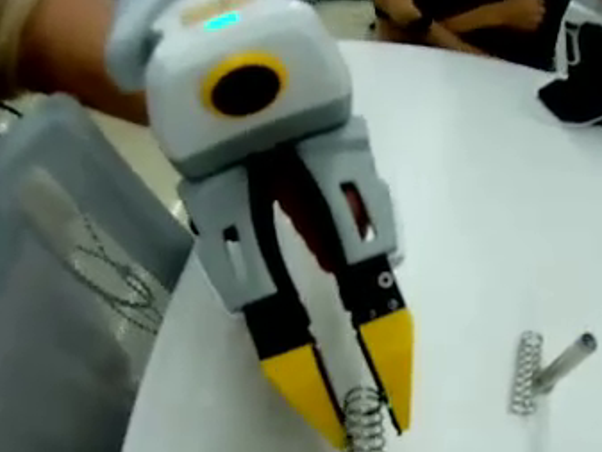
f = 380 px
8 cm — is the spot at pixel (213,206) closer than that to the camera? Write 1 for yes and 0 for no.
Answer:
0
How distant is the spot at pixel (213,206) from the spot at pixel (520,193)?
Answer:
27.4 cm
Does the spot at pixel (167,368) fall at a range of less than 10 cm from the camera? Write 1 for yes and 0 for no.
Answer:
0
i need the depth for the spot at pixel (268,383)
Answer:
20.5 cm
Estimate the distance from the camera to the spot at pixel (585,149).
Answer:
35.4 cm
Estimate the camera's range to the spot at pixel (195,77).
Answer:
10.7 cm
closer one? the spot at pixel (520,193) / the spot at pixel (311,38)
Answer:
the spot at pixel (311,38)
So how far is the spot at pixel (195,77) from the spot at pixel (311,38)?
Answer:
3.7 cm
